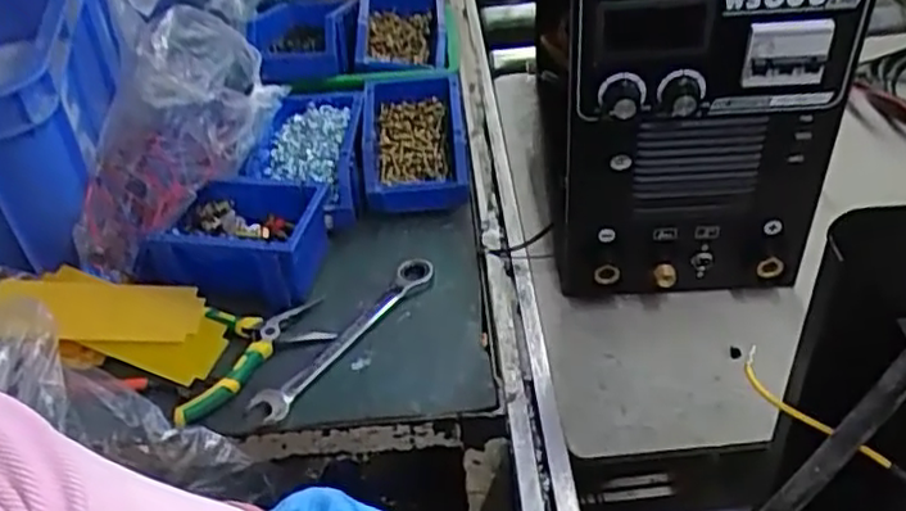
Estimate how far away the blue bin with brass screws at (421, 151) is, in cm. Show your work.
Edges: (416, 78), (416, 212)
Actual size across the line of sight ~ 14.1 cm
Apparent size = 212 - 78 = 134 px
Focal length ~ 800 px
Distance = focal length * actual size / apparent size = 800 * 14.1 / 134 = 84.2 cm
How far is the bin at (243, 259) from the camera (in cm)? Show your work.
Edges: (143, 246), (327, 246)
Actual size across the line of sight ~ 16.8 cm
Apparent size = 327 - 143 = 184 px
Distance = focal length * actual size / apparent size = 800 * 16.8 / 184 = 73.0 cm
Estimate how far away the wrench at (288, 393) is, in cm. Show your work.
Edges: (252, 423), (428, 260)
Actual size across the line of sight ~ 20.2 cm
Apparent size = sqrt((428 - 252)**2 + (423 - 260)**2) = 240 px
Distance = focal length * actual size / apparent size = 800 * 20.2 / 240 = 67.3 cm
